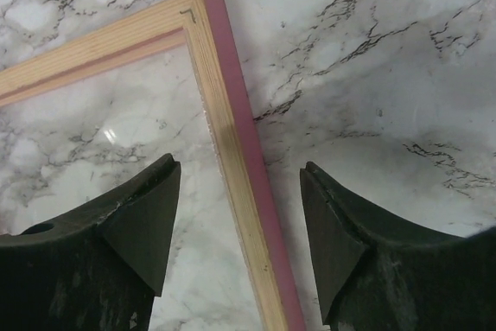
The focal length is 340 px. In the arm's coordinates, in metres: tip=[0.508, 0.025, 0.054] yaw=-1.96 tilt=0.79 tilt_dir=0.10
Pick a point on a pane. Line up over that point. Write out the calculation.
Pane: at (55, 149)
Going straight down, the gripper lands at: (269, 150)
Error right in the picture ≈ -0.175 m
Error up in the picture ≈ -0.016 m
Picture right, in the arm's axes = (cos(yaw), sin(yaw)) = (cos(-1.96), sin(-1.96)) = (-0.379, -0.925)
Picture up, in the arm's axes = (-sin(yaw), cos(yaw)) = (0.925, -0.379)
Move = error right × picture right + error up × picture up = -0.175 × (-0.379, -0.925) + (-0.016) × (0.925, -0.379) = (0.052, 0.168) m
New position = tip + move = (0.508, 0.025) + (0.052, 0.168) = (0.560, 0.193) m
Distance to move = √(0.052² + 0.168²) = 0.176 m
Lined up already (within 0.02 m)? 0.176 ≥ 0.02, so no
